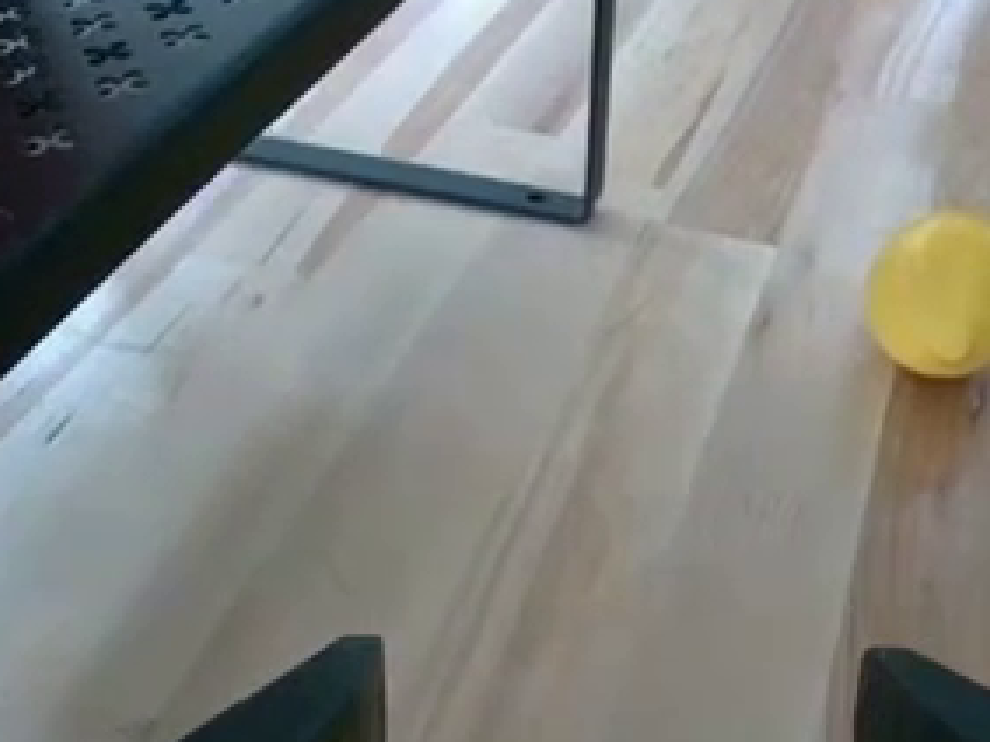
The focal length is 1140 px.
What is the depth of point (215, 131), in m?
0.16
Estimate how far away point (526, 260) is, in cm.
36.2
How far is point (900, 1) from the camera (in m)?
0.50
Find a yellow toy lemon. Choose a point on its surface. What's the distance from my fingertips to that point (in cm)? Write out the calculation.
Where the fingertips would meet: at (633, 717), depth ≈ 11.0 cm
Yellow toy lemon: at (946, 313), depth ≈ 29.9 cm
Forward = object depth - fingertip depth = 29.9 - 11.0 = 18.9 cm
Right of the fingertips ≈ 10.1 cm
Down from the fingertips ≈ -7.3 cm
Distance = √(forward² + right² + down²) = √(18.9² + 10.1² + (-7.3)²) = 22.6 cm
